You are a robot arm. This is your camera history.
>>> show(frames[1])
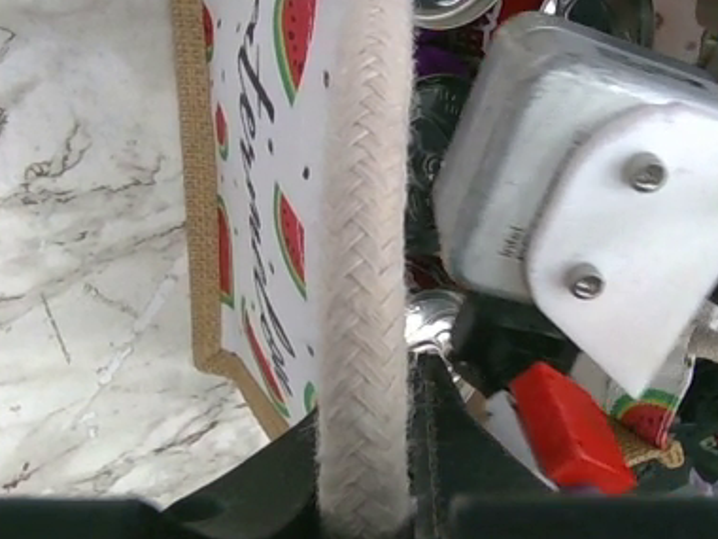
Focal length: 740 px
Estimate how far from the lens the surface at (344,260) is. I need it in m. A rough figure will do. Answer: The surface at (344,260) sits about 0.08 metres away.
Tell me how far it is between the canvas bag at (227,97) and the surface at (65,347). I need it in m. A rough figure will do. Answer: I get 0.12 metres.
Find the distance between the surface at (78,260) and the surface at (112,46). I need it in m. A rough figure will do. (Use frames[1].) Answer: Close to 0.08 metres.
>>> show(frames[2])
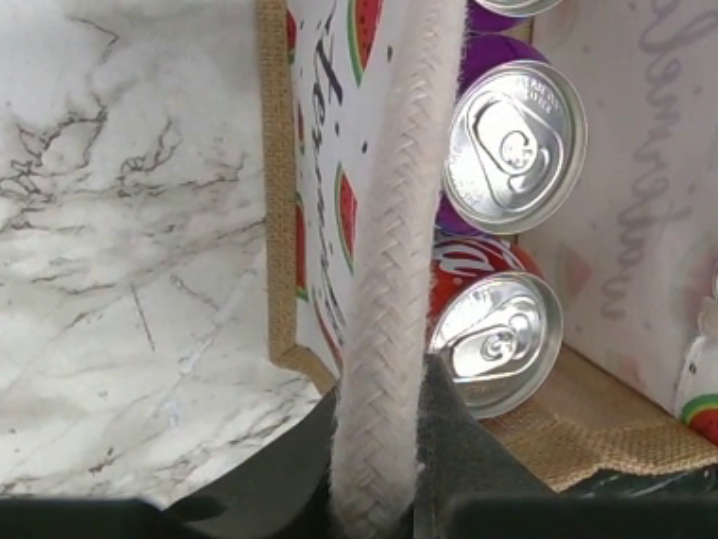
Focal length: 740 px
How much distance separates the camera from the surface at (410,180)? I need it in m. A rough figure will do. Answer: 0.08 metres.
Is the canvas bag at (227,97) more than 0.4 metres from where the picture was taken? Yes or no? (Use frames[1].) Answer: No.
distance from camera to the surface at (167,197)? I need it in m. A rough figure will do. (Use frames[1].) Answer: 0.30 metres from the camera.
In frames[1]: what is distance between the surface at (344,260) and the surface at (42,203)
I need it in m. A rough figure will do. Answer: Close to 0.24 metres.
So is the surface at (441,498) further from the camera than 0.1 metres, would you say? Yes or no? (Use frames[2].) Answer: No.
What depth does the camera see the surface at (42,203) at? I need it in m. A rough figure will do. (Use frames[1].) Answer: It's 0.28 metres away.
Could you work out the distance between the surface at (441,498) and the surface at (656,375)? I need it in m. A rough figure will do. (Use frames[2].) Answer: 0.24 metres or so.
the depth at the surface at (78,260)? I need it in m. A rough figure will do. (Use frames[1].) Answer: It's 0.30 metres away.
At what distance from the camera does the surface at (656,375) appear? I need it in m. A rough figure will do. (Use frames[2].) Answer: The camera is 0.28 metres from the surface at (656,375).
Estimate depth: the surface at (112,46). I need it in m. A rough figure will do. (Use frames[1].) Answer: It's roughly 0.28 metres from the lens.
